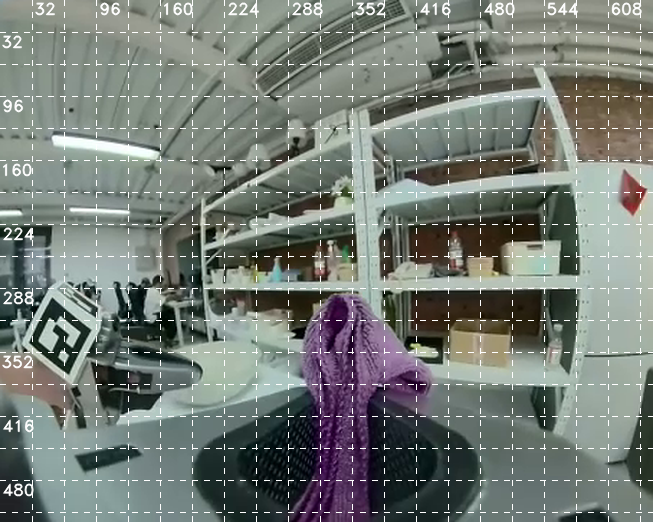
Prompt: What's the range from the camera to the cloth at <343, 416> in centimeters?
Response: 7.9

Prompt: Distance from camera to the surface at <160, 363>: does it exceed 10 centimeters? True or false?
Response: True.

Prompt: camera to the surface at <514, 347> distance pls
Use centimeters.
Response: 92.4

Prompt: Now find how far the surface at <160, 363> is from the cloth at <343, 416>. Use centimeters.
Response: 23.5

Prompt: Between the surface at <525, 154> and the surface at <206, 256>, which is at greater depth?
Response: surface at <206, 256>

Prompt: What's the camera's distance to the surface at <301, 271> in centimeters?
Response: 151.4

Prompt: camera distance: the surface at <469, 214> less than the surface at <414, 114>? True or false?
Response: False.

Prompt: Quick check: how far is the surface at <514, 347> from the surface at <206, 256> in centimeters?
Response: 289.4

